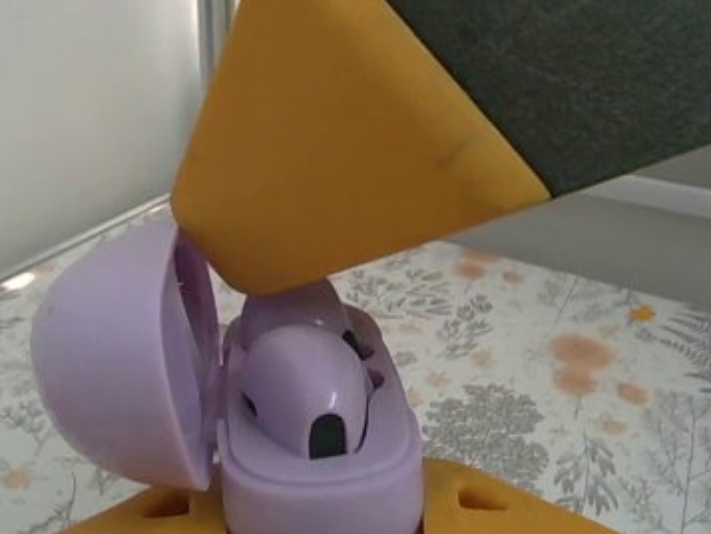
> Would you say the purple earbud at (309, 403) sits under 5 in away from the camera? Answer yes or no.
Yes.
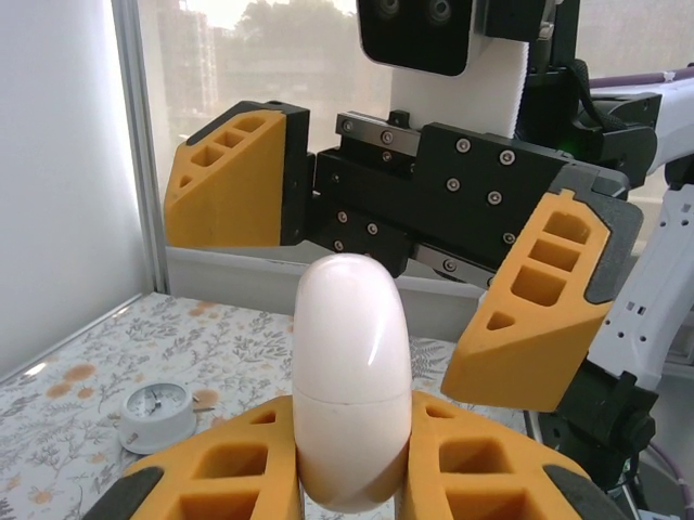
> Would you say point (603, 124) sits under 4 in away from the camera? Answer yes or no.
No.
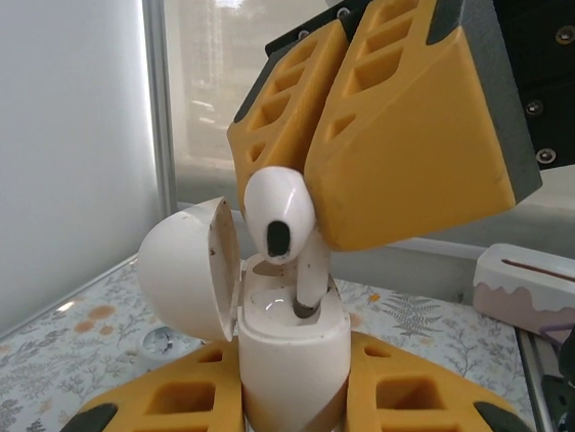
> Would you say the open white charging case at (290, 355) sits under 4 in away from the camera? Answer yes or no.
Yes.
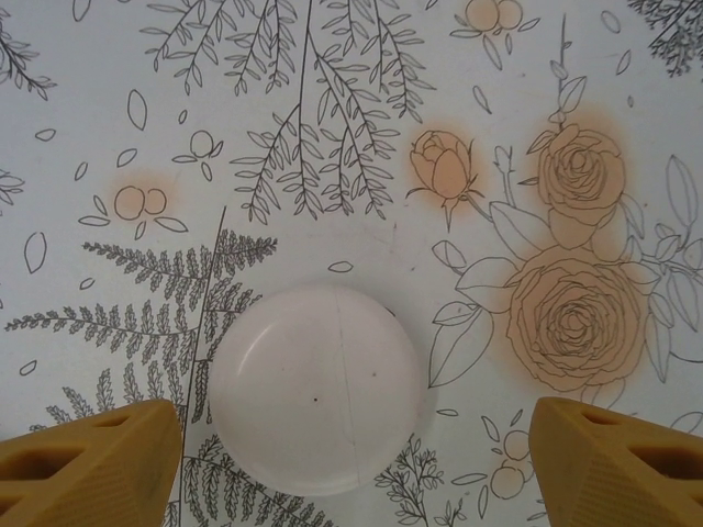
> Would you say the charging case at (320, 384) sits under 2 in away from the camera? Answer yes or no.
No.
